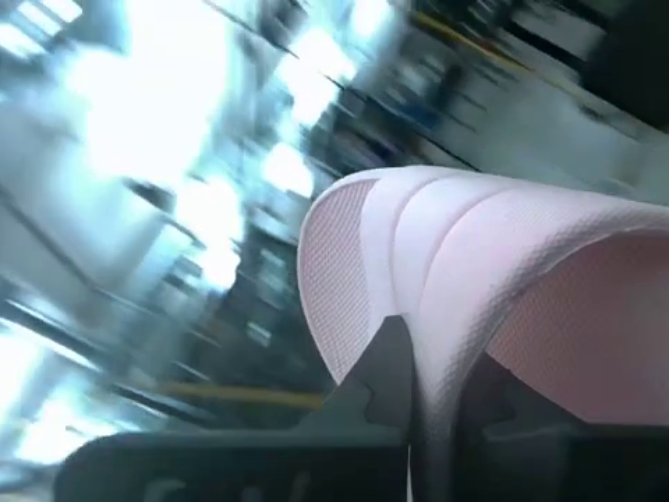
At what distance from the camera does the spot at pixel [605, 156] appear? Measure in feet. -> Approximately 8.8 feet
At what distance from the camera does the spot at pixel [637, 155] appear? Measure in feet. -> Approximately 7.6 feet
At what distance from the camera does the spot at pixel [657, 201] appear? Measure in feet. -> Approximately 6.6 feet
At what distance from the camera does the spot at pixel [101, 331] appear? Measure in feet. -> Approximately 12.2 feet
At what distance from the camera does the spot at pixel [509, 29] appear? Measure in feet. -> Approximately 9.5 feet
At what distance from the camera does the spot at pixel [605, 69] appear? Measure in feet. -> Approximately 6.5 feet
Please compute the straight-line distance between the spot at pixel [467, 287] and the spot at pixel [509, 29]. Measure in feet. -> Approximately 11.0 feet
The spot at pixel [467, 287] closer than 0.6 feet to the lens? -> Yes
